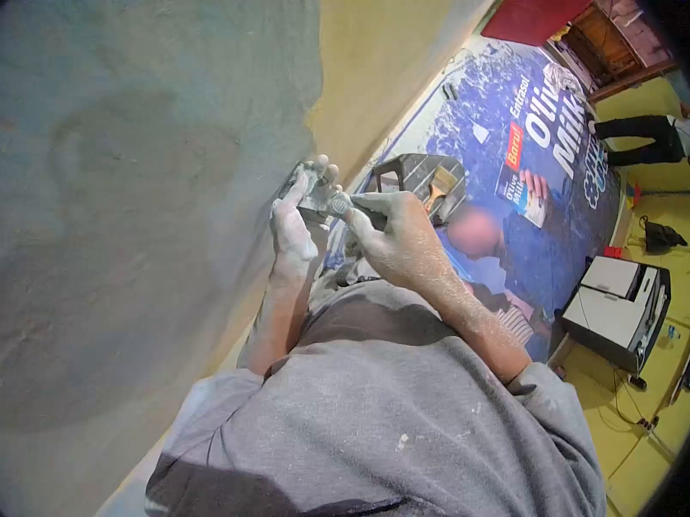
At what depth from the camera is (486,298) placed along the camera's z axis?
1.434 metres

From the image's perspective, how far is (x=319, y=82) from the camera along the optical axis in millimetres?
226

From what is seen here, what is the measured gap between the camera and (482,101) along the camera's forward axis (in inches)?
51.69

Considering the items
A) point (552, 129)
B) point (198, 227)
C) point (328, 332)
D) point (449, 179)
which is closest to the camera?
point (198, 227)

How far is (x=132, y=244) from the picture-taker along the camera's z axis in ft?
0.423

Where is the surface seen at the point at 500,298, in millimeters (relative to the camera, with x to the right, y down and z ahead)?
(996, 250, 1461)

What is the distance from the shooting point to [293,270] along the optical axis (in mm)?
319

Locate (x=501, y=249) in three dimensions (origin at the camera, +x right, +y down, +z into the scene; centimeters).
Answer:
(94.5, -5.4, 139.3)

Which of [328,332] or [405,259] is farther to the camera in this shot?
[328,332]

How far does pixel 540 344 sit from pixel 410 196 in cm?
206.1

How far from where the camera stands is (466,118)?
1.325 m

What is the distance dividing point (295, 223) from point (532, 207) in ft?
5.630

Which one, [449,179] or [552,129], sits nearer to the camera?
[449,179]

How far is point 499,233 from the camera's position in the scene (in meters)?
1.373

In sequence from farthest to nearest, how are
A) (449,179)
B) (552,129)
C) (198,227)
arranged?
(552,129), (449,179), (198,227)

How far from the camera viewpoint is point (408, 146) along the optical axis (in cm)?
133.2

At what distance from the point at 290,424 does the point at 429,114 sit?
1.583m

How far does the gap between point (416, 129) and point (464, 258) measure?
771mm

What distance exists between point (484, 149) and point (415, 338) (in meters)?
1.519

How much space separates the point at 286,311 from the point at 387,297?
0.135 m

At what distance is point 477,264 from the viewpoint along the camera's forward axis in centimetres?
141.3

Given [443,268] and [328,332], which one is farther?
[328,332]

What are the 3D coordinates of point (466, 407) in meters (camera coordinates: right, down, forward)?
(0.102, 0.120, 0.175)
